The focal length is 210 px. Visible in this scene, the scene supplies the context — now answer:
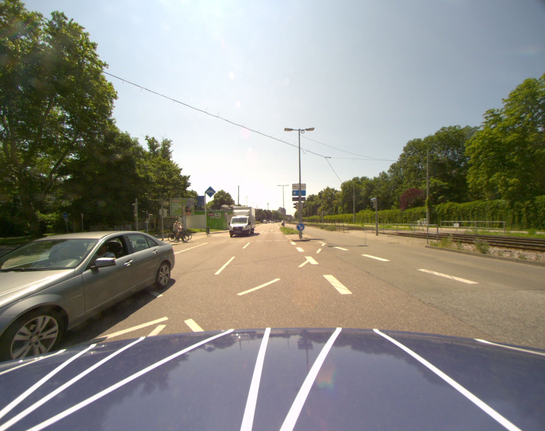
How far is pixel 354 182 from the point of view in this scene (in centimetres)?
6747

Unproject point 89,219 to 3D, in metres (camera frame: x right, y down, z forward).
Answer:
(-21.73, 0.54, 24.45)

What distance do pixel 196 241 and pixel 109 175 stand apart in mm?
16540

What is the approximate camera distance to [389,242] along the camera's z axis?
46.7ft

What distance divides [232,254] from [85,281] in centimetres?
771

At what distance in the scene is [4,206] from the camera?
35.1 metres

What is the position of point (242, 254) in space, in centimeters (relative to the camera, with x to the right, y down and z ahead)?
(-154, 197, 1056)

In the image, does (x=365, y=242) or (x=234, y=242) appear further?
(x=234, y=242)

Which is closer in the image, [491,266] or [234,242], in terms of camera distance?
[491,266]

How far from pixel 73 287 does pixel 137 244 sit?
1.74 m

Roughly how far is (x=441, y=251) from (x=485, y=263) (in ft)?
8.22

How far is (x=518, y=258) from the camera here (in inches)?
323

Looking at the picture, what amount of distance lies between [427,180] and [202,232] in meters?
36.7

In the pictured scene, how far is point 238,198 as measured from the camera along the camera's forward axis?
2118 inches

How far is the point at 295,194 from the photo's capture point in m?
18.7

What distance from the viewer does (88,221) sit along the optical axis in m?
27.7

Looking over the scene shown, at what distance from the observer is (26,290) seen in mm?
2620

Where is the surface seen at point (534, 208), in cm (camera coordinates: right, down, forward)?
(2190, -53, 1797)

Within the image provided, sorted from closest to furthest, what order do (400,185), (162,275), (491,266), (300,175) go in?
(162,275), (491,266), (300,175), (400,185)

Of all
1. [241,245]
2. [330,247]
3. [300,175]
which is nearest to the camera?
[330,247]

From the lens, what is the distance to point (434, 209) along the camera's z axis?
2845 centimetres

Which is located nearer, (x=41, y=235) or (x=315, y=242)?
(x=315, y=242)

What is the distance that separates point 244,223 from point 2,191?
36089 mm
